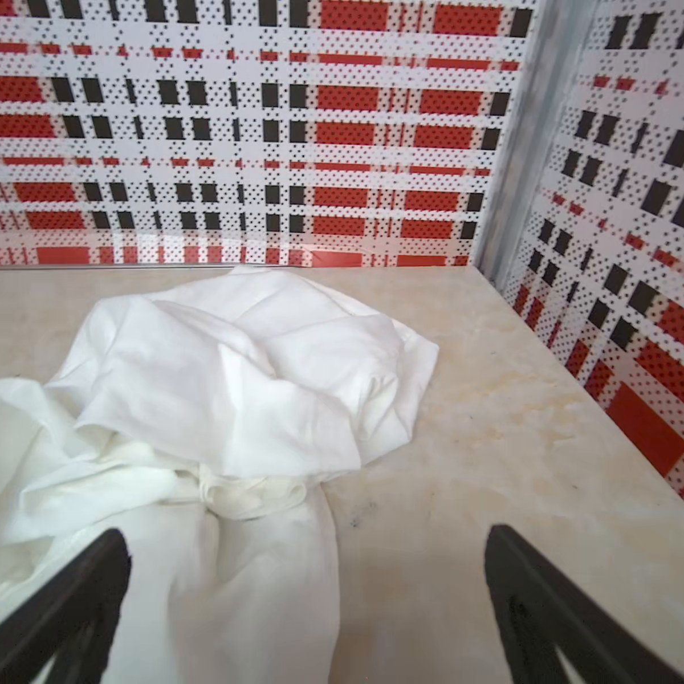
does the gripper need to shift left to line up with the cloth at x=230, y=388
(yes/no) yes
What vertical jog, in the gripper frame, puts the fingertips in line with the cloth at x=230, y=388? Go 30mm down.
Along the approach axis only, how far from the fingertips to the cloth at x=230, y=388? 112mm ahead.
